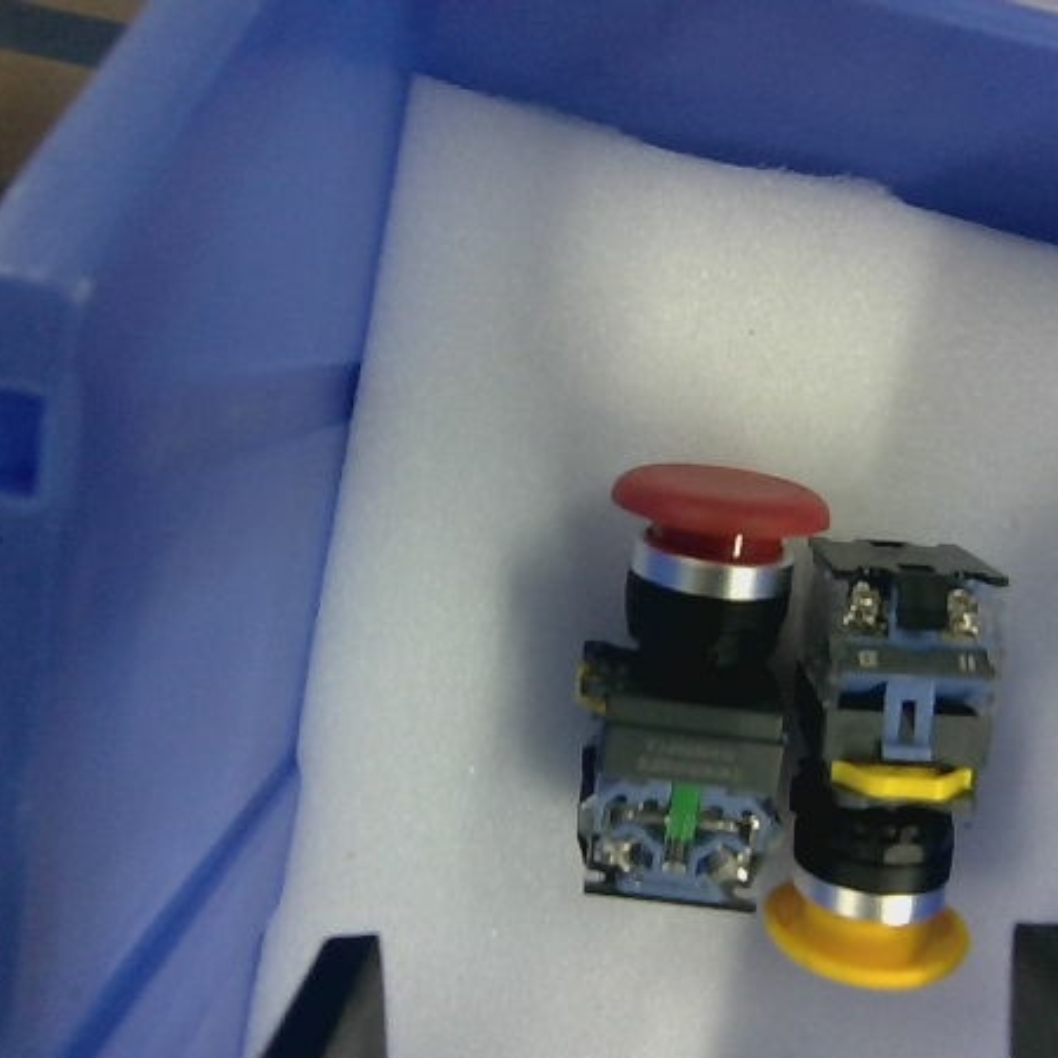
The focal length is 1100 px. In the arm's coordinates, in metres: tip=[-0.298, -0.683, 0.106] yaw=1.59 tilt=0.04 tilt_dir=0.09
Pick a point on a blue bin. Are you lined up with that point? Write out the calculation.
Blue bin: pixel (163, 293)
Spot straight below the gripper: (674, 847)
Error right in the picture ≈ -0.058 m
Error up in the picture ≈ 0.094 m
Picture right, in the arm's axes = (cos(yaw), sin(yaw)) = (cos(1.59), sin(1.59)) = (-0.019, 1.000)
Picture up, in the arm's axes = (-sin(yaw), cos(yaw)) = (-1.000, -0.019)
Move = error right * picture right + error up * picture up = -0.058 * (-0.019, 1.000) + 0.094 * (-1.000, -0.019) = (-0.093, -0.060) m
New position = tip + move = (-0.298, -0.683) + (-0.093, -0.060) = (-0.391, -0.743) m
Distance to move = sqrt((-0.093)^2 + (-0.060)^2) = 0.111 m
Lined up (within 0.02 m)? 0.111 >= 0.02, so no
